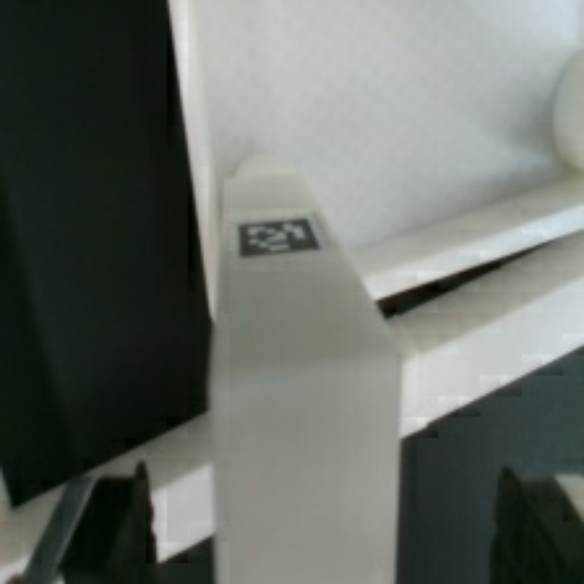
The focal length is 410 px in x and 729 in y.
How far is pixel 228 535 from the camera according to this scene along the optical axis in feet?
0.229

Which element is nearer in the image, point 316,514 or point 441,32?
point 316,514

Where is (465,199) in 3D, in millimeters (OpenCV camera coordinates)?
(85, -25, 208)

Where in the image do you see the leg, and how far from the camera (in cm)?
(301,392), 6.7 cm

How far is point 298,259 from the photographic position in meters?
0.100

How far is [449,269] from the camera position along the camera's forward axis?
20.5cm

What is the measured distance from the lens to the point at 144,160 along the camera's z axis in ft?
0.617

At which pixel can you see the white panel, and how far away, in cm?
(392, 131), 19.8 cm

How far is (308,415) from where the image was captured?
0.068m

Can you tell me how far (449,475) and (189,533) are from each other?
14.6 centimetres

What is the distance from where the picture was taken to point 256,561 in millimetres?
71

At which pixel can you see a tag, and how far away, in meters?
(277, 233), 0.116 meters

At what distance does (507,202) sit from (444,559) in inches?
4.86

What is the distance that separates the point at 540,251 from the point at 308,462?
0.177m

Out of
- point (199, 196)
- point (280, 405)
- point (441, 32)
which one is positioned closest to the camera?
point (280, 405)

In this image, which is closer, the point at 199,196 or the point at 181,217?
the point at 199,196

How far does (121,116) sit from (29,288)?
63 mm

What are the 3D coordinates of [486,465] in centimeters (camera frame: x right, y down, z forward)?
(11.0, 5.8, 24.0)

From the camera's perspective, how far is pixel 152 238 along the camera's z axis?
7.65 inches

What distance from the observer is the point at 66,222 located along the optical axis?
0.188 metres
